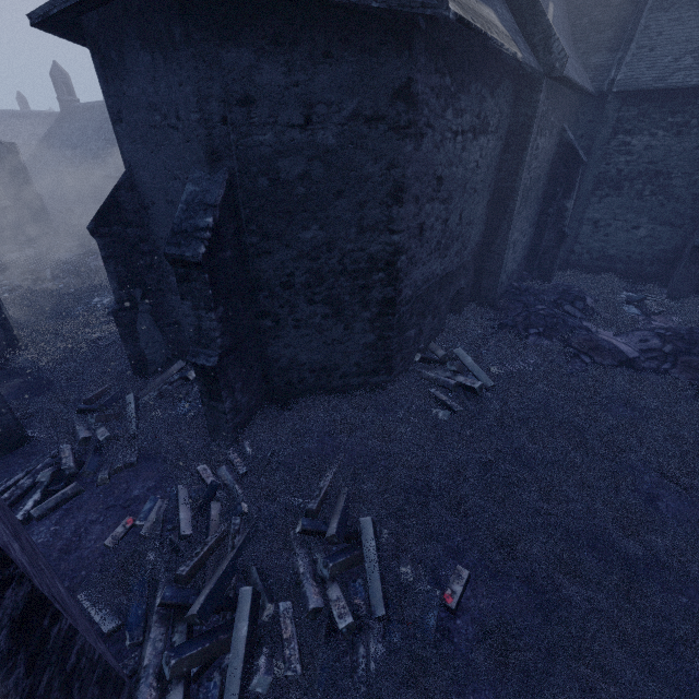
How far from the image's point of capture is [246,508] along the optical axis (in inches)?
225

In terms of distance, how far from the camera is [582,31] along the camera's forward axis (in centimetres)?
1385

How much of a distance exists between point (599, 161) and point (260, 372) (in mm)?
15536

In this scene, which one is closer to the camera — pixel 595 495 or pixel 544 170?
pixel 595 495

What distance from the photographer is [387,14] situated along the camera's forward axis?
16.6ft

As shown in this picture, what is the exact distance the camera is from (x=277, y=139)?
5543 millimetres

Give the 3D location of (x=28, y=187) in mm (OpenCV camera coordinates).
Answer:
(-20708, -10478, 22578)

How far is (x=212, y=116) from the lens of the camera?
17.1 ft

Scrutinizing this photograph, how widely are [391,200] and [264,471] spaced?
18.0 feet

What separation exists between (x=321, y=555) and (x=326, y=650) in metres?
1.13

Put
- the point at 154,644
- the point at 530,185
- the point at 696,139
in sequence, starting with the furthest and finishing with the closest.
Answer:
the point at 696,139 → the point at 530,185 → the point at 154,644

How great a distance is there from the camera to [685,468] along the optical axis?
6.36m

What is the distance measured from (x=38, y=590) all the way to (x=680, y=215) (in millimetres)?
19367

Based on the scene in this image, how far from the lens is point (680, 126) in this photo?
12164 mm

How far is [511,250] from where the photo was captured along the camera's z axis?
12023mm

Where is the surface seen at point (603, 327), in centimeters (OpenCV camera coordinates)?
(820, -72, 1129)

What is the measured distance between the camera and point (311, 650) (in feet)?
14.2

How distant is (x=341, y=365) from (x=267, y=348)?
172cm

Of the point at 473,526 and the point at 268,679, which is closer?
the point at 268,679

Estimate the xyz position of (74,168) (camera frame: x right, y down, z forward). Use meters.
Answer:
(-26.82, -17.65, 34.12)

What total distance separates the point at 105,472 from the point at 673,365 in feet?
45.4

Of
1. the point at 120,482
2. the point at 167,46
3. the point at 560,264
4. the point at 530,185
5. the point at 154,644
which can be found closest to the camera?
the point at 154,644
